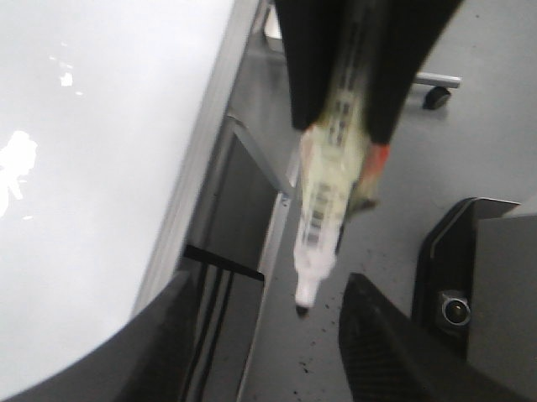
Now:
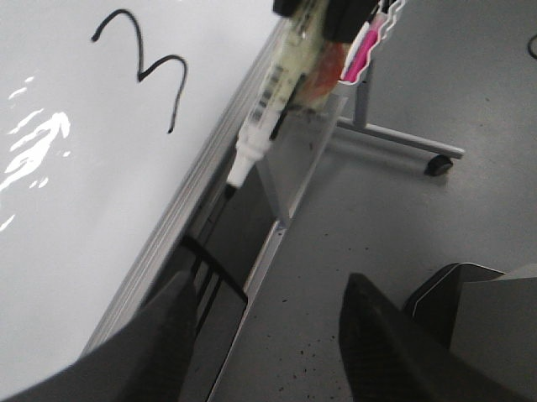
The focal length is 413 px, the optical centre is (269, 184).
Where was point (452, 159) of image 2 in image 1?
[449, 89]
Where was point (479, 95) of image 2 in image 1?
[469, 14]
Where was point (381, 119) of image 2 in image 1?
hidden
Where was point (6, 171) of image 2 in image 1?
out of view
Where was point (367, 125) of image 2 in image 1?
hidden
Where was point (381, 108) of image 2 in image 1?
hidden
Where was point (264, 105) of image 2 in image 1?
moved
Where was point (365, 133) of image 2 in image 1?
hidden
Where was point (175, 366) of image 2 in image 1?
on the gripper
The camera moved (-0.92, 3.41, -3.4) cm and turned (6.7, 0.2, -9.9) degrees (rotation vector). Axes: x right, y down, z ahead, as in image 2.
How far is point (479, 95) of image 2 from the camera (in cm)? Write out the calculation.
Same point in image 1: (469, 14)
Lens distortion: small
Corrected for the turn = (469, 14) rotated by (-6.7, -0.2, 9.9) degrees = (482, 103)
Parallax in y = 103 - 95 = 8 px, too small to triangulate
Depth ~ 128.0 cm
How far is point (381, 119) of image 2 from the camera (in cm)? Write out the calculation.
Same point in image 1: hidden, so can't triangulate
Depth ~ 129.0 cm
